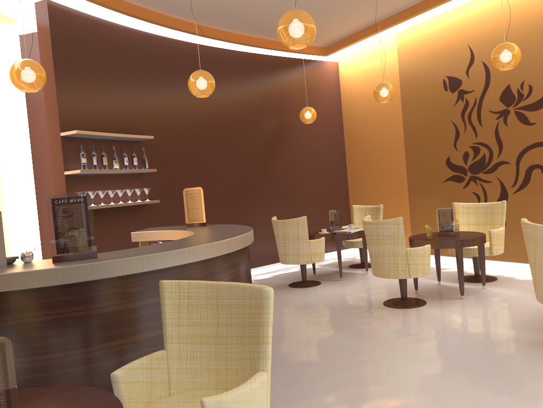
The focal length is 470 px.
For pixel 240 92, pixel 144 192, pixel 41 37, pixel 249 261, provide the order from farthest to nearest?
pixel 240 92, pixel 144 192, pixel 41 37, pixel 249 261

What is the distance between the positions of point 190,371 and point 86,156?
4078mm

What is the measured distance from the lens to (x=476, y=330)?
4249mm

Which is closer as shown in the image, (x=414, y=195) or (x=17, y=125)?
(x=17, y=125)

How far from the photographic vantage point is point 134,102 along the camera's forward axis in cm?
645

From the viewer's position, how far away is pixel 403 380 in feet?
11.0

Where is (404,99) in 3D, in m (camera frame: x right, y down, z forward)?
(2.26, -1.77, 8.00)

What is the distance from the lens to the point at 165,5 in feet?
20.7

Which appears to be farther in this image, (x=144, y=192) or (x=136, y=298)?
(x=144, y=192)

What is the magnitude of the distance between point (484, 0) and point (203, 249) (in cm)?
583

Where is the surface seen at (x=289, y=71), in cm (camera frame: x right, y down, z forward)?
(33, -243, 864)

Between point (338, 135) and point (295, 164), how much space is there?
4.02ft

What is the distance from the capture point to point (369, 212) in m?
8.12

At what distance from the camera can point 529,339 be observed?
3905mm

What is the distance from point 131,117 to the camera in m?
6.40

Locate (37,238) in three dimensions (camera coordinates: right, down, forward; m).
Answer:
(-2.95, 0.43, 5.95)

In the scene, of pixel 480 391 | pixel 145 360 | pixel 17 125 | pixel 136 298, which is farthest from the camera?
pixel 17 125

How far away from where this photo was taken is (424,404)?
297cm

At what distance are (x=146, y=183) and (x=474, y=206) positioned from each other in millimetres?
4560

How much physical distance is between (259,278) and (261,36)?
13.3 feet

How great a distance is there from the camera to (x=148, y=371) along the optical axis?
7.44 feet

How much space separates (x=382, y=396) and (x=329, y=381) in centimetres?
44

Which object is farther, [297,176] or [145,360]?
[297,176]
